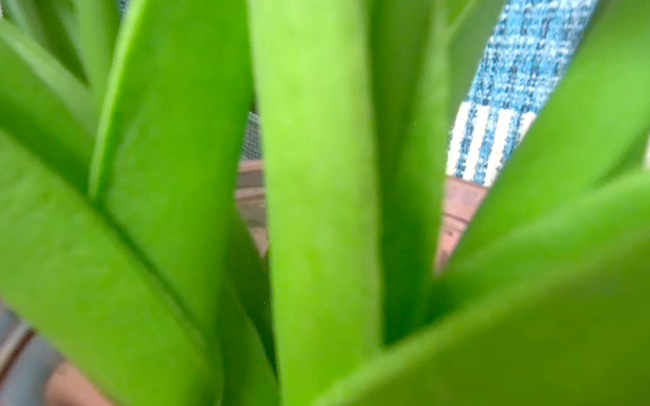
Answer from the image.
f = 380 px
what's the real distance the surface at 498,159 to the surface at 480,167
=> Roughly 1.2 centimetres.
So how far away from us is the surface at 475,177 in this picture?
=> Roughly 25.5 centimetres.
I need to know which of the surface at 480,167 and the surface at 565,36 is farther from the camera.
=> The surface at 480,167.
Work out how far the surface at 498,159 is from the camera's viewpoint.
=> Roughly 24.2 centimetres.
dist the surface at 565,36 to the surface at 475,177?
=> Roughly 9.0 centimetres.
